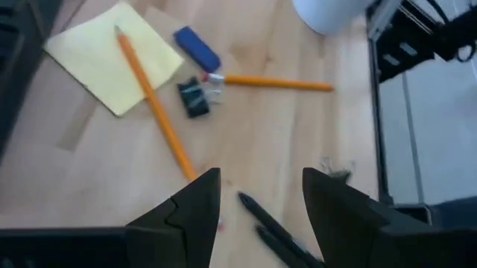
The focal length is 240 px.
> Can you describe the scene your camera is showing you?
I see a light wooden tabletop with stationery scattered on it, including orange pencils, a pale yellow square of paper and some dark, slim items. Two black gripper fingers reach in from the bottom of the view, and part of a white, rounded object shows at the top. Dark objects and a grey surface lie beyond the table on the right.
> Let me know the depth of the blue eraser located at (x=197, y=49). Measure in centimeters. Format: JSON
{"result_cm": 23.1}
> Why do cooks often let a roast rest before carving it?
Resting a roast helps it keep more of its juices when it is carved.
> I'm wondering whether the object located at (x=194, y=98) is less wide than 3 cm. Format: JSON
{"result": true}
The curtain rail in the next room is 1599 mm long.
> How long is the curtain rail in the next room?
The curtain rail in the next room is 1599 mm long.
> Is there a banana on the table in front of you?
No, there is no banana on the table.
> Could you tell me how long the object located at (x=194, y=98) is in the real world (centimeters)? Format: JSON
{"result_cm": 3.3}
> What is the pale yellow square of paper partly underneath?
The pale yellow paper is partly under one end of an orange pencil.
